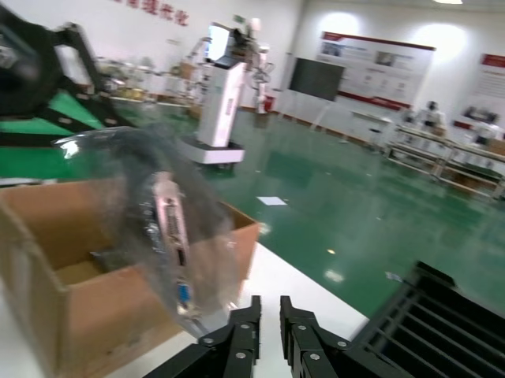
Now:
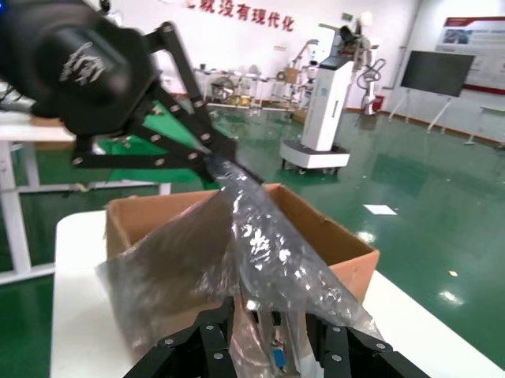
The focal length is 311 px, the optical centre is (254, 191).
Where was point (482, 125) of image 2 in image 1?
[352, 127]
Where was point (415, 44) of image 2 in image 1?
[299, 52]
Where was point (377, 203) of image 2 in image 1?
[269, 195]
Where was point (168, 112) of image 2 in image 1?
[74, 99]
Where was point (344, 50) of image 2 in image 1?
[236, 51]
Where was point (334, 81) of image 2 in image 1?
[228, 80]
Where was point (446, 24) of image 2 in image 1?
[323, 37]
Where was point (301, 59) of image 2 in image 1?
[195, 55]
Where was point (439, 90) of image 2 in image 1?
[320, 95]
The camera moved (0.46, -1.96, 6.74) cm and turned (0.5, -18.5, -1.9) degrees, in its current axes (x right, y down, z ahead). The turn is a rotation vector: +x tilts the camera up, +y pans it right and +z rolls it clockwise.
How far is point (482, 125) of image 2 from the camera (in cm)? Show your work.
In image 1: (352, 127)
Lens distortion: small
Without the rotation = (352, 127) rotated by (-0.5, 18.5, 1.9) degrees = (482, 124)
Parallax in y = 124 - 125 = -1 px, too small to triangulate
Depth ≈ 563.5 cm
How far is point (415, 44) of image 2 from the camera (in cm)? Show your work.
In image 1: (299, 52)
Lens distortion: small
Without the rotation = (299, 52) rotated by (-0.5, 18.5, 1.9) degrees = (416, 44)
Parallax in x = 416 - 415 = 1 px, too small to triangulate
Depth ≈ 643.5 cm
